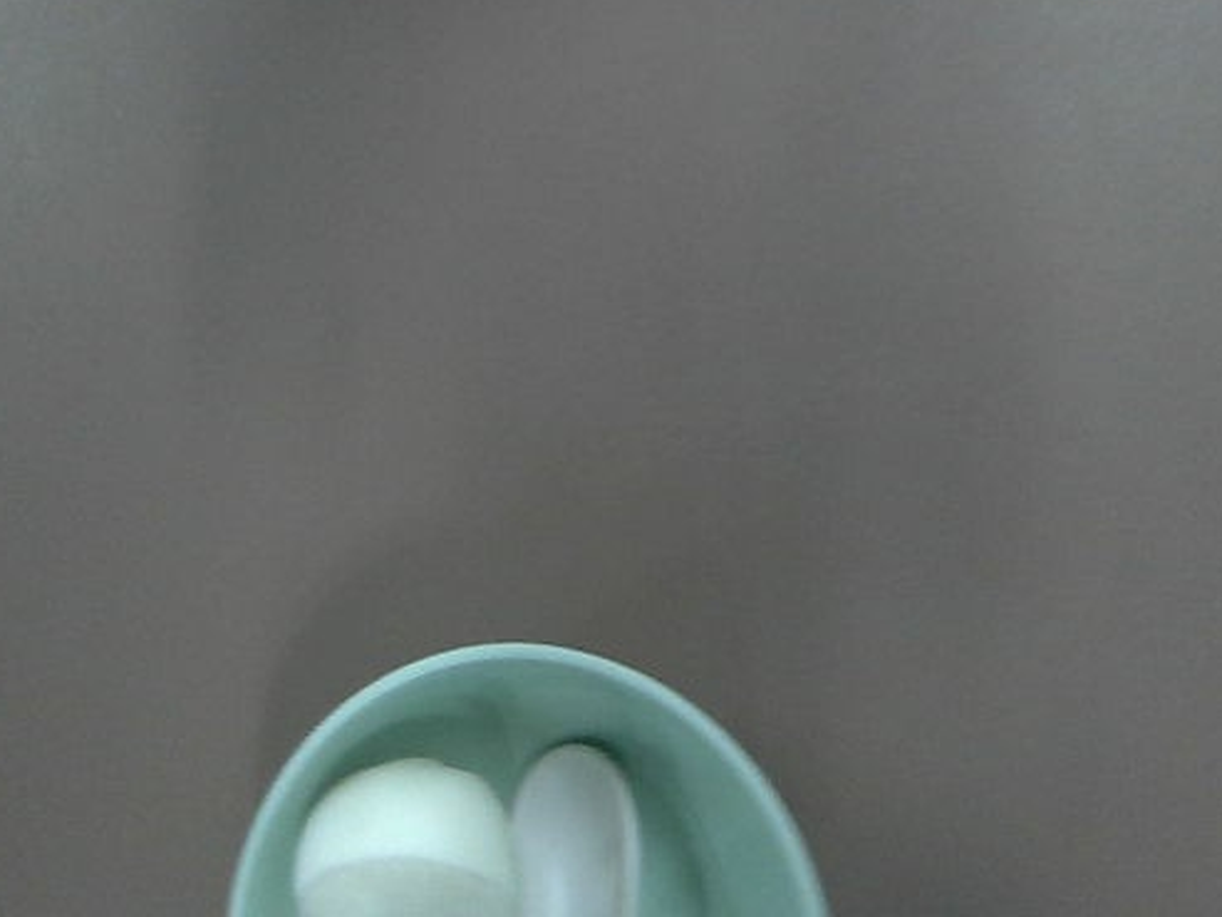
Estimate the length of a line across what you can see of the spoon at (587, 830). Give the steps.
Physical span: about 3.2 cm
Edge pixels: (511, 830), (635, 830)
Span in pixels = 635 - 511 = 124 px
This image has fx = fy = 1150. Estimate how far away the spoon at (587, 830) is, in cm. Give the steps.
Depth = focal length * physical span / span in pixels = 1150 * 3.2 / 124 = 29.7 cm
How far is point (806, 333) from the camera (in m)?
0.310
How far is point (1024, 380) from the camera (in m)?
0.295
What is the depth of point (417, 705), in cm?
27.1
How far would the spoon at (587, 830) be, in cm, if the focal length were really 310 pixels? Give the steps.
Depth = focal length * physical span / span in pixels = 310 * 3.2 / 124 = 8.0 cm
